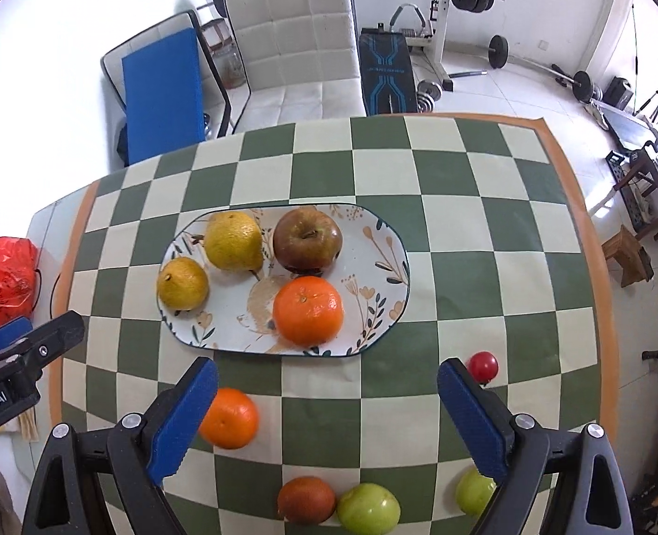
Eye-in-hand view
Query: Q: distance between the dark reddish fruit at pixel (306, 499) and the orange at pixel (308, 310)? A rough figure will do.
Result: That's roughly 17 centimeters.
Query: What depth would a depth sensor at the camera report for the brown apple at pixel (308, 239)? A rough figure will do.
Result: I'd estimate 25 centimeters.
Query: How far would I have to move to get from the floral oval plate at pixel (377, 248) to the small red fruit at pixel (483, 365) in a straight line? A rough figure will do.
Result: Around 16 centimeters.
Query: How far is the orange at pixel (308, 310) from me, looking through this camera? A rough figure will do.
Result: That's 23 centimeters.
Query: For this photo, is the dark reddish fruit at pixel (306, 499) or the small red fruit at pixel (483, 365) closer to the camera?
Result: The closer one is the dark reddish fruit.
Query: How far into the scene is the floral oval plate at pixel (377, 248), counting from the camera? A rough figure will do.
Result: It's 29 centimeters away.
